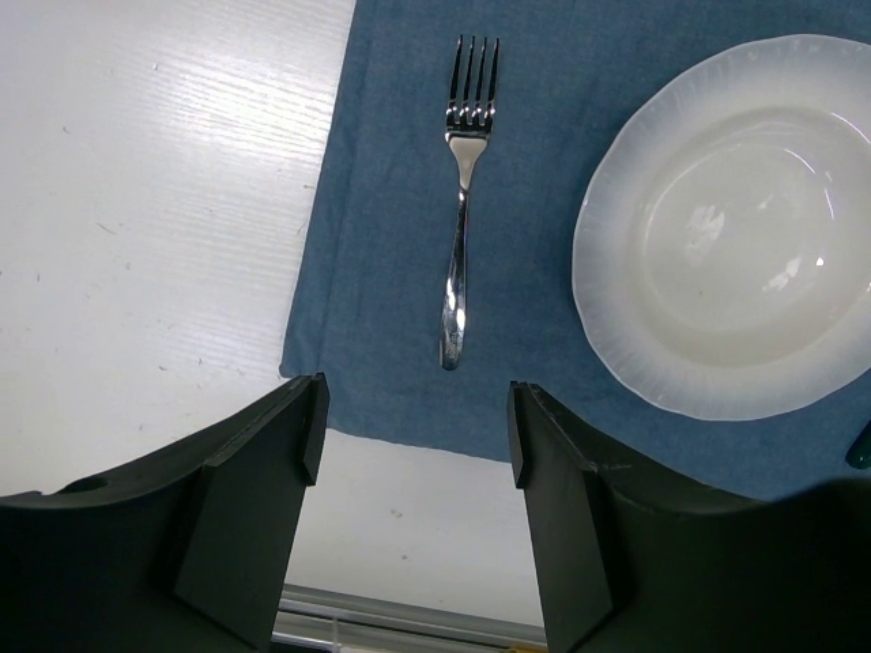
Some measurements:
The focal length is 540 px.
Estimate the distance between the fingertips and the fork at x=470, y=121. Answer in inches.
7.9
How far is the white plate at x=721, y=265 from me, looking through this camera, in inches?
12.7
In this wrist-cam shot, is the blue cloth placemat at x=581, y=61 on the left or the right side of the fingers?
right
By how much should the gripper move forward to bring its tips level with the blue cloth placemat at x=581, y=61, in inches?
8.4
